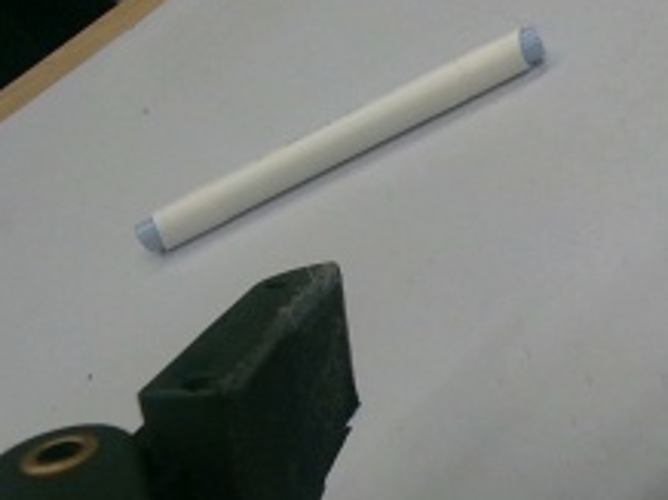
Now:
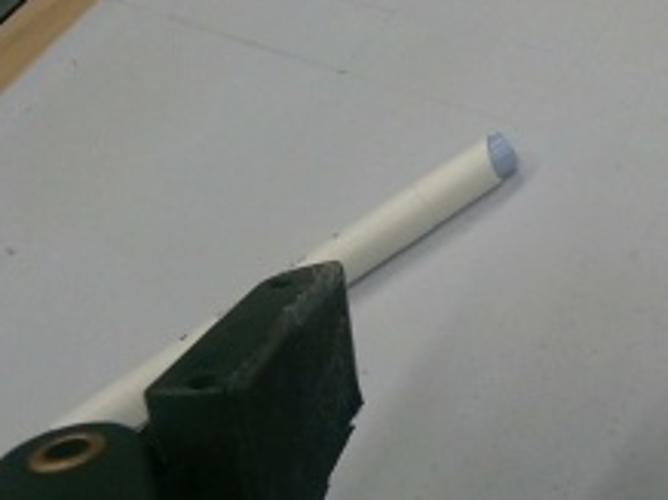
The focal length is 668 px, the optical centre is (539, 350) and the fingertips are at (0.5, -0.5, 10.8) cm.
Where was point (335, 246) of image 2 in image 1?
[381, 103]
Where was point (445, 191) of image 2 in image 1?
[481, 67]
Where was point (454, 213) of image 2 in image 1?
[486, 89]
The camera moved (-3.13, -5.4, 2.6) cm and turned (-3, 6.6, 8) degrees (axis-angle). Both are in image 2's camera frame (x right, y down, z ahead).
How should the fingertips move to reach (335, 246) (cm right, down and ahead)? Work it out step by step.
Match in image 1: (381, 103)
Lens distortion: small
With the camera's turn undone = (381, 103) rotated by (3, -6.6, -8) degrees = (255, 84)
Shift in y = 84 - 246 = -162 px
Pixels from centre = 84 - 350 = -266 px
Depth = (focal length * move down - pixels from centre * move ahead) / shift = (668 * (-5.4) - (-266) * 2.6) / (-162) = (-3607.2 - (-691.6)) / (-162) = -2915.6 / (-162) = 18.0 cm
Right of the camera = (x - centre x) * depth / focal length = (335 - 539) * 18.0 / 668 = -5.5 cm
Down from the camera = (y - centre y) * depth / focal length = (246 - 350) * 18.0 / 668 = -2.8 cm
Offset = (right, down, depth) - fingertips = (-5.5, -2.8, 18.0) - (0.5, -0.5, 10.8) = (-6.0, -2.3, 7.2) cm
Between the fingers? no
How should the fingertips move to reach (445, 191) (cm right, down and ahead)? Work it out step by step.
Match in image 1: (481, 67)
Lens distortion: small
With the camera's turn undone = (481, 67) rotated by (3, -6.6, -8) degrees = (357, 35)
Shift in y = 35 - 191 = -156 px
Pixels from centre = 35 - 350 = -315 px
Depth = (focal length * move down - pixels from centre * move ahead) / shift = (668 * (-5.4) - (-315) * 2.6) / (-156) = (-3607.2 - (-819)) / (-156) = -2788.2 / (-156) = 17.9 cm
Right of the camera = (x - centre x) * depth / focal length = (445 - 539) * 17.9 / 668 = -2.5 cm
Down from the camera = (y - centre y) * depth / focal length = (191 - 350) * 17.9 / 668 = -4.3 cm
Offset = (right, down, depth) - fingertips = (-2.5, -4.3, 17.9) - (0.5, -0.5, 10.8) = (-3.0, -3.8, 7.1) cm
Between the fingers? no
